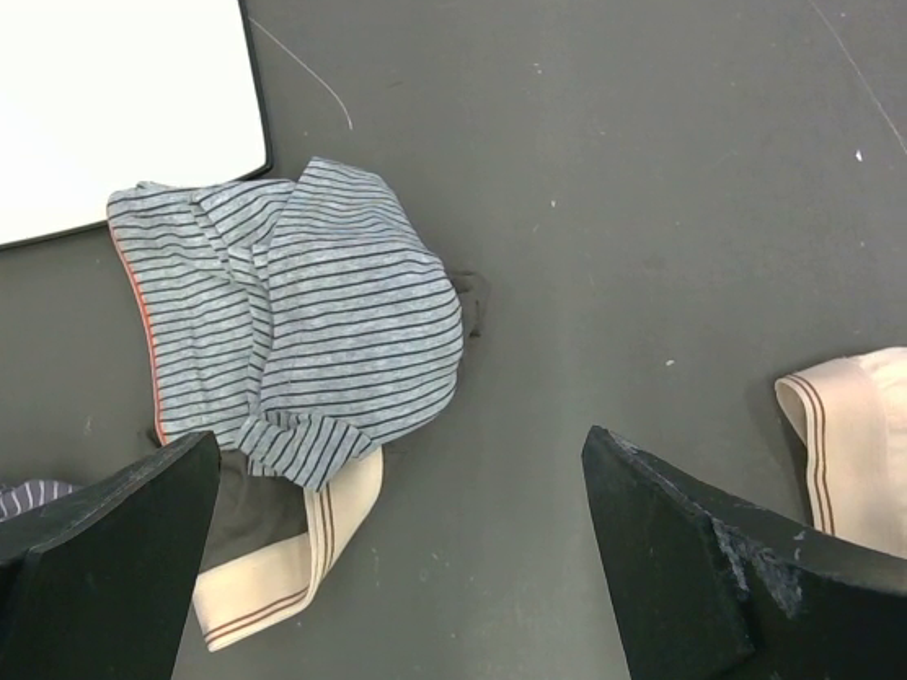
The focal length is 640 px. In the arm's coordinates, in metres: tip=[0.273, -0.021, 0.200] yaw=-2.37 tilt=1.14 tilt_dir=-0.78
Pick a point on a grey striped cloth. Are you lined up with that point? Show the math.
Grey striped cloth: pixel (304, 313)
Spot straight below the gripper: (422, 495)
Gap right in the image ≈ -0.052 m
Gap up in the image ≈ 0.081 m
Image right, in the arm's axes = (cos(yaw), sin(yaw)) = (cos(-2.37), sin(-2.37)) = (-0.717, -0.697)
Image up, in the arm's axes = (-sin(yaw), cos(yaw)) = (0.697, -0.717)
Move = gap right × image right + gap up × image up = -0.052 × (-0.717, -0.697) + 0.081 × (0.697, -0.717) = (0.094, -0.022) m
New position = tip + move = (0.273, -0.021) + (0.094, -0.022) = (0.367, -0.043) m
Length of the move = √(0.094² + (-0.022)²) = 0.097 m
Lined up (within 0.02 m)? 0.097 ≥ 0.02, so no
